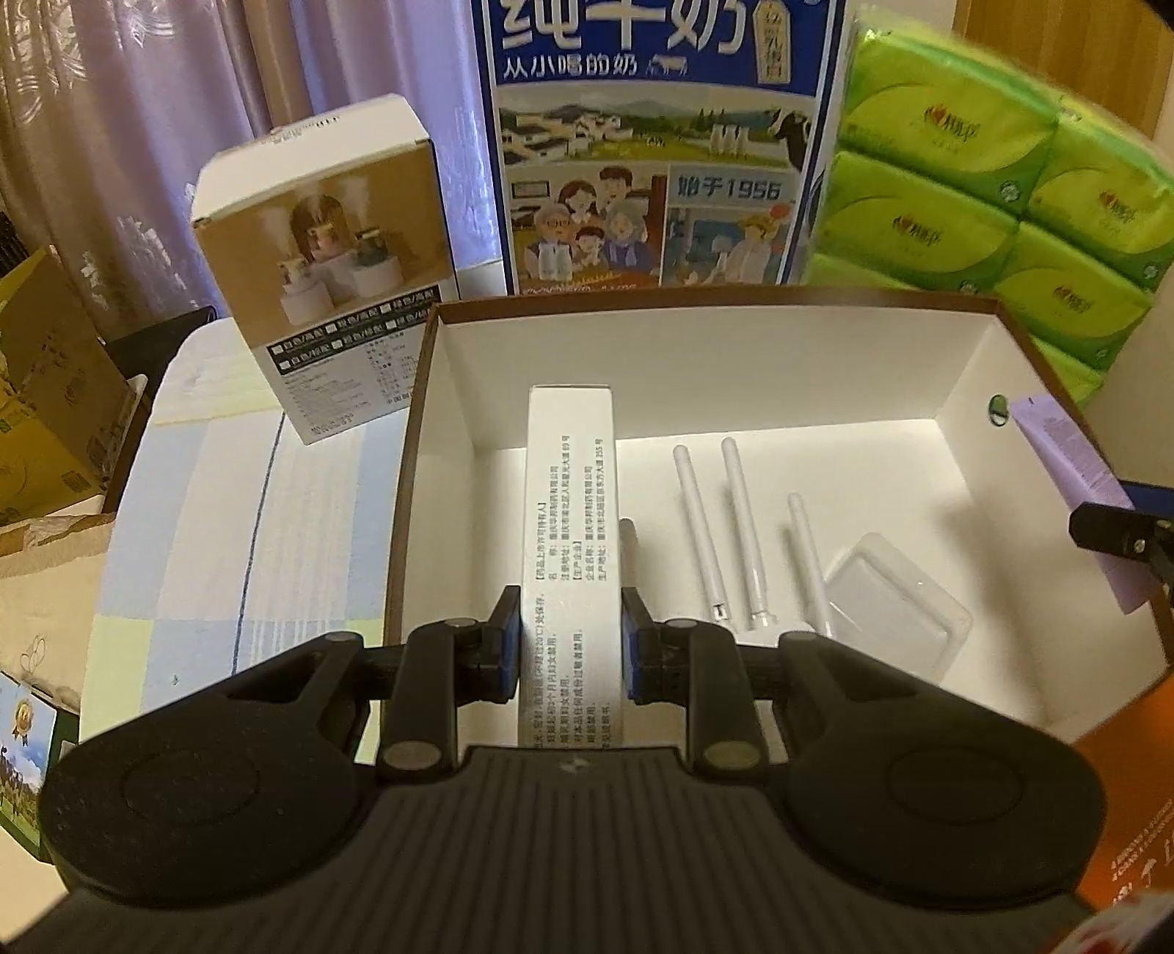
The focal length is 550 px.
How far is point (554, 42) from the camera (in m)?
0.252
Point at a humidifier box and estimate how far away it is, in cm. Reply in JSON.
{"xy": [320, 223], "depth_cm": 24.1}
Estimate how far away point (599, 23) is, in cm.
24.2
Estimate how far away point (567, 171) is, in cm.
32.7
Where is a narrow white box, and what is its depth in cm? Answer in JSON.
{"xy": [572, 680], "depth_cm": 12.5}
